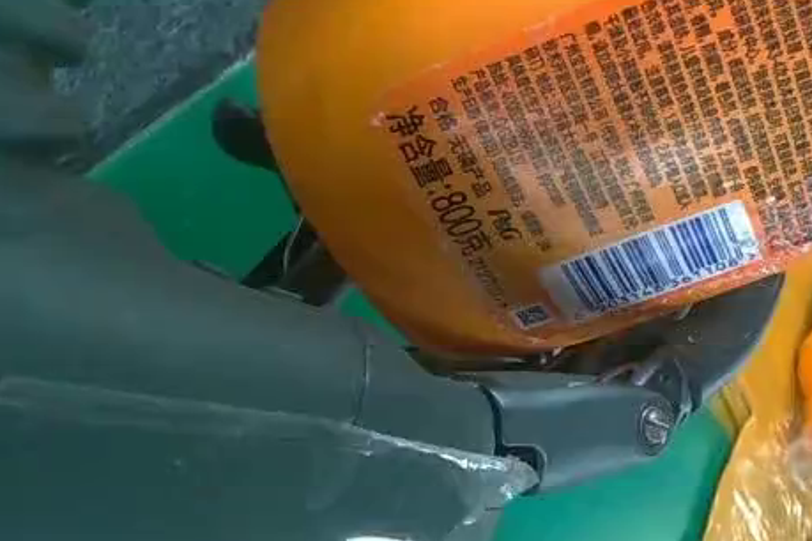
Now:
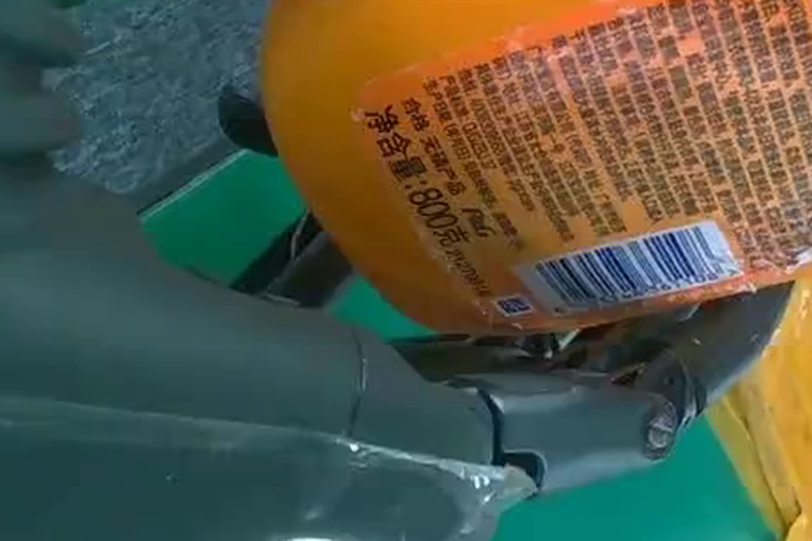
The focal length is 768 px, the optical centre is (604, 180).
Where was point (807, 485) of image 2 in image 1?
[757, 392]
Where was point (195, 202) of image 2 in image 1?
[169, 134]
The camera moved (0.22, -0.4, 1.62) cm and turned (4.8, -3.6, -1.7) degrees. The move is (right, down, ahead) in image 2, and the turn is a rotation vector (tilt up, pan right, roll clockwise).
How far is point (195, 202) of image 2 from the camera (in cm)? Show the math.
Same point in image 1: (169, 134)
Lens distortion: small
Without the rotation = (169, 134) rotated by (-4.8, 3.6, 1.7) degrees = (232, 187)
Shift in x = 232 − 195 = 37 px
Pixels from centre = 232 − 604 = -372 px
Depth = (focal length × move right − pixels from centre × move ahead) ÷ shift = (768 × 0.22 − (-372) × 1.62) ÷ 37 = (168.96 − (-602.64)) ÷ 37 = 771.6 ÷ 37 = 20.9 cm
